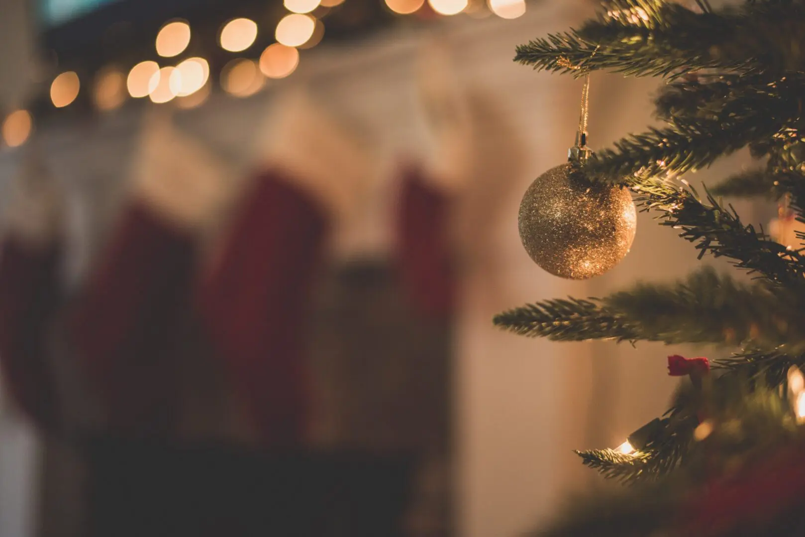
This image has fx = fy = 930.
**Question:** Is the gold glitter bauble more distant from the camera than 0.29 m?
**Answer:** Yes

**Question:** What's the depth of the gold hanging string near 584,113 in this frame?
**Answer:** 0.429 m

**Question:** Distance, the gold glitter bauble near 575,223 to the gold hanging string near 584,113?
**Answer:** 0.058 m

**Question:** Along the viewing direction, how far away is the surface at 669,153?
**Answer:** 0.374 m

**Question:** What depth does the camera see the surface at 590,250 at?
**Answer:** 0.410 m

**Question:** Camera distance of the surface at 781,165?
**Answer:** 0.417 m

